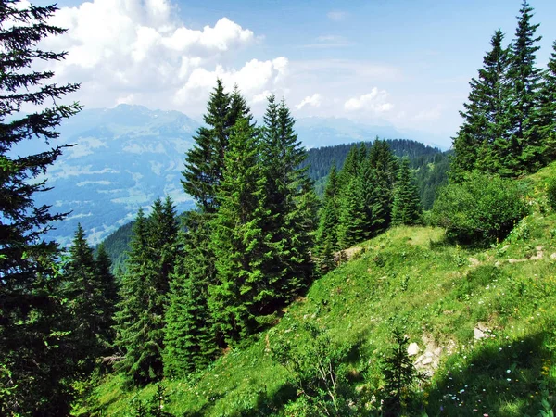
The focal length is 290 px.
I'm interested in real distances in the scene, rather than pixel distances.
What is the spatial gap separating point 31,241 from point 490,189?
19.2 metres

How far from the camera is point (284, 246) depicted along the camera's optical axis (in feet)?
73.3

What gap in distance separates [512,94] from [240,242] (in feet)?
106

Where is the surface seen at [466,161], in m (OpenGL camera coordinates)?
(25.02, 6.21, -37.97)

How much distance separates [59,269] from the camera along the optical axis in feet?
20.6

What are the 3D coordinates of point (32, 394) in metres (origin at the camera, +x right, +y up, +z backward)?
(-6.26, -4.74, -7.30)

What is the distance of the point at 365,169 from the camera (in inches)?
2029

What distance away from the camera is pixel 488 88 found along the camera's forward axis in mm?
34906

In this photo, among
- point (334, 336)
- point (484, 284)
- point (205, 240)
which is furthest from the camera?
point (205, 240)

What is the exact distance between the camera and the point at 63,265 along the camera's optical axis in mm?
6387

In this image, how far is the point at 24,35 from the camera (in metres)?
7.64

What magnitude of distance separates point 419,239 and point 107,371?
36.7 meters

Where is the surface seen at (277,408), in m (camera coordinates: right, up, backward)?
(-0.01, -6.23, -8.93)

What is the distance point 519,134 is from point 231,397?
35.1 metres

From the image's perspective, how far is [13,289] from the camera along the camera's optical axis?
8016 mm

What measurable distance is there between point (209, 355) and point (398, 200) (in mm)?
35125

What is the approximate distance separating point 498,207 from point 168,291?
90.2 ft

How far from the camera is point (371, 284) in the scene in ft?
56.0

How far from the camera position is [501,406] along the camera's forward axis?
4.44 m

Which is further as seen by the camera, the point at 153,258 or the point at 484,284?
the point at 153,258

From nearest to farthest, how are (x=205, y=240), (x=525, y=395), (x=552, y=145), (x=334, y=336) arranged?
1. (x=525, y=395)
2. (x=334, y=336)
3. (x=205, y=240)
4. (x=552, y=145)

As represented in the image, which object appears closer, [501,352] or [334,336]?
[501,352]

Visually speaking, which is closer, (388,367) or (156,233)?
(388,367)
